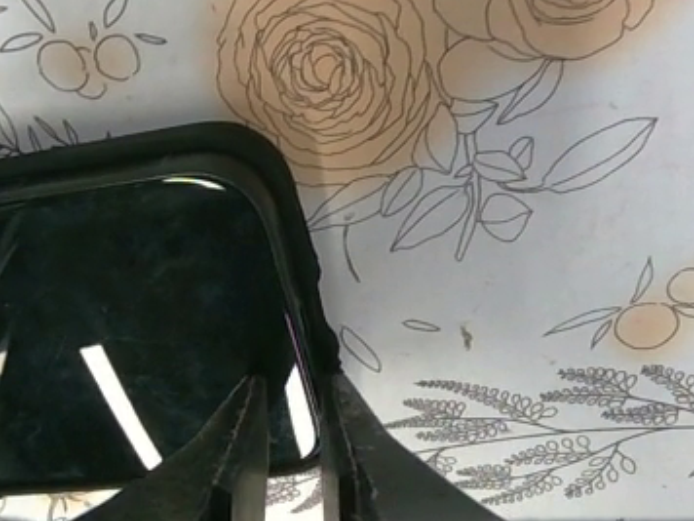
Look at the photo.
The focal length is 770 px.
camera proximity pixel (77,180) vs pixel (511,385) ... pixel (77,180)
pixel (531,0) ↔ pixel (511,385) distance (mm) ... 75
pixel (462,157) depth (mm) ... 139
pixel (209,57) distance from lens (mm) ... 134
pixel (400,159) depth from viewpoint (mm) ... 140
